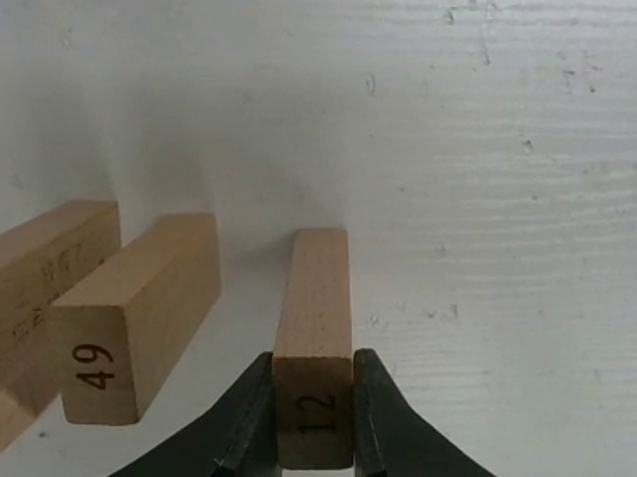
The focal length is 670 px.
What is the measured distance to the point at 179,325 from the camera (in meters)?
0.155

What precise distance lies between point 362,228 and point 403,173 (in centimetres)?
1.9

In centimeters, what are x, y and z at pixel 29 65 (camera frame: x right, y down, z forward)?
(-7.8, -4.7, 18.6)

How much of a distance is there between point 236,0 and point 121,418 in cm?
10.9

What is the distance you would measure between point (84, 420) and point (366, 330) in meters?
0.092

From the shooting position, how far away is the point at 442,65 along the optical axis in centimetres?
17.7

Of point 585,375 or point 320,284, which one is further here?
point 585,375

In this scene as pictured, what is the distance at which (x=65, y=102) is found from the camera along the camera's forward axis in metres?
0.188

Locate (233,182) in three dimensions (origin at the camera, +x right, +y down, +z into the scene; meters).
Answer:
(-0.024, -0.015, 0.190)

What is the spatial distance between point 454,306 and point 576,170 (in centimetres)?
5.1

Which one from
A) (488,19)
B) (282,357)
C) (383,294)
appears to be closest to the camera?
(282,357)

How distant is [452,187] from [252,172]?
0.056 metres

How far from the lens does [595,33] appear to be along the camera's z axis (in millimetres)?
172

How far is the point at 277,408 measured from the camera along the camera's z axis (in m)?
0.119

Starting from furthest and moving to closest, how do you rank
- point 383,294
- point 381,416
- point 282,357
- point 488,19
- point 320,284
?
point 383,294
point 488,19
point 320,284
point 282,357
point 381,416

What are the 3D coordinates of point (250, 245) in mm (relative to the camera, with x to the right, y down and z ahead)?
(-19, 2, 194)

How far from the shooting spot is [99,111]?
18.8cm

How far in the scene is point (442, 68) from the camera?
178 millimetres

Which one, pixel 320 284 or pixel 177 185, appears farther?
pixel 177 185

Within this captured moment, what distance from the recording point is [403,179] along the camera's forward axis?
186 millimetres

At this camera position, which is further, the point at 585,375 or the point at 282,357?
the point at 585,375

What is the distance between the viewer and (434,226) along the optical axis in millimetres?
188

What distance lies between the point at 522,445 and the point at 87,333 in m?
0.141
